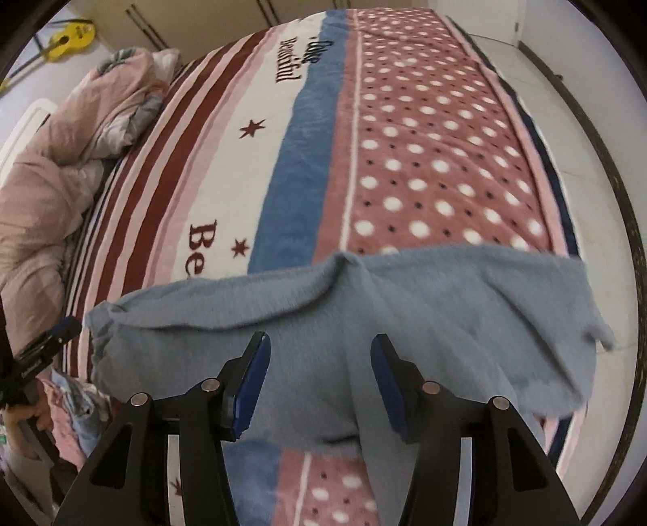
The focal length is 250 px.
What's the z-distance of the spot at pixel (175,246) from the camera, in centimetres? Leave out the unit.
33.6

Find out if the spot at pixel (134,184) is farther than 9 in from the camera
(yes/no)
Yes

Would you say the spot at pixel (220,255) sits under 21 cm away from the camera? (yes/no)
No

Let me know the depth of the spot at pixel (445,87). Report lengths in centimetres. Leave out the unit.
28.1

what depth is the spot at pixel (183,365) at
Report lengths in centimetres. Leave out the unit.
26.7

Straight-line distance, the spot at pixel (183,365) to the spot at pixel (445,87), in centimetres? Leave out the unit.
57.0

